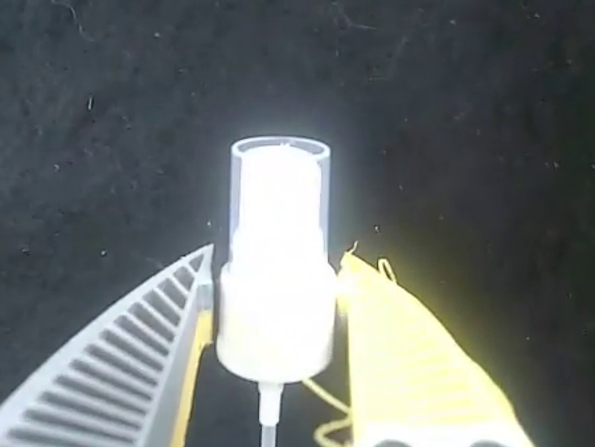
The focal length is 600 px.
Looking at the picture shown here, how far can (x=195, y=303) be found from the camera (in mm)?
112

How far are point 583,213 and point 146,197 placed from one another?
0.400ft

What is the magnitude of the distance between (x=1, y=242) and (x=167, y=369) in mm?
96

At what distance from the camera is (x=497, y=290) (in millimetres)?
176

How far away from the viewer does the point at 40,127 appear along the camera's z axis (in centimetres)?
15.8

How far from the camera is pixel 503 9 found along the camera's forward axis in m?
0.15

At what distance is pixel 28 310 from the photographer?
0.569 ft

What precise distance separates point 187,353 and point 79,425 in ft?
0.08

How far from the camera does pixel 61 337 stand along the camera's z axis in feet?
0.58

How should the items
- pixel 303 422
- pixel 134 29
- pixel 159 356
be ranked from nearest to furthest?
pixel 159 356 → pixel 134 29 → pixel 303 422

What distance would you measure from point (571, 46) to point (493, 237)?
55 millimetres

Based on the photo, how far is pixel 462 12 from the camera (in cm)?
15.3

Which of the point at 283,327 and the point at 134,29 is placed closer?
the point at 283,327

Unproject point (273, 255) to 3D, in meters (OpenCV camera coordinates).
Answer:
(-0.005, 0.006, 0.117)

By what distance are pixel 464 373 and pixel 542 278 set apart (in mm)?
92

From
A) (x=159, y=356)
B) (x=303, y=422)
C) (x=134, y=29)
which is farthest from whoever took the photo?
(x=303, y=422)

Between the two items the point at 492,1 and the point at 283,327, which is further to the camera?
the point at 492,1

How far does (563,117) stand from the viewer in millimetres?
162

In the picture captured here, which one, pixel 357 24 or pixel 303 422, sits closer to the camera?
pixel 357 24

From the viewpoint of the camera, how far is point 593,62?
15.8 cm

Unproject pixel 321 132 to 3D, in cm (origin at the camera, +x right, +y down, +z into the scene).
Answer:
(0.7, -2.5, 16.1)

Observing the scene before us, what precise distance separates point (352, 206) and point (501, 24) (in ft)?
0.20

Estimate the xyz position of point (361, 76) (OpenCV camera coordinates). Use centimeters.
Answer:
(1.7, -3.9, 15.7)
